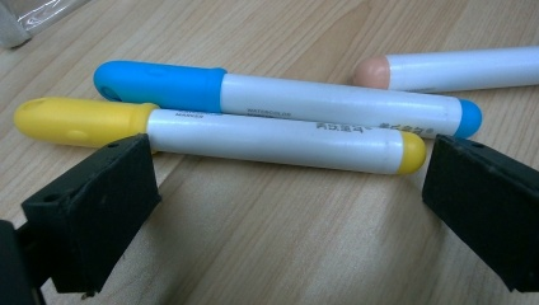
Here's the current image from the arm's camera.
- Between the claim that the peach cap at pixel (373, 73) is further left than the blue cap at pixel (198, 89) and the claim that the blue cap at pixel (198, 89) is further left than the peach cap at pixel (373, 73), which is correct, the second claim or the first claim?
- The second claim
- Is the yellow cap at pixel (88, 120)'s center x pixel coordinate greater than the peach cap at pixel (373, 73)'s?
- No
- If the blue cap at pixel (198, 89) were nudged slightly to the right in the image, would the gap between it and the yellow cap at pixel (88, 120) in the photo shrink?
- No
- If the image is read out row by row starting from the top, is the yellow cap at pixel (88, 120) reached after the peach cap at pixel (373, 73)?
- Yes
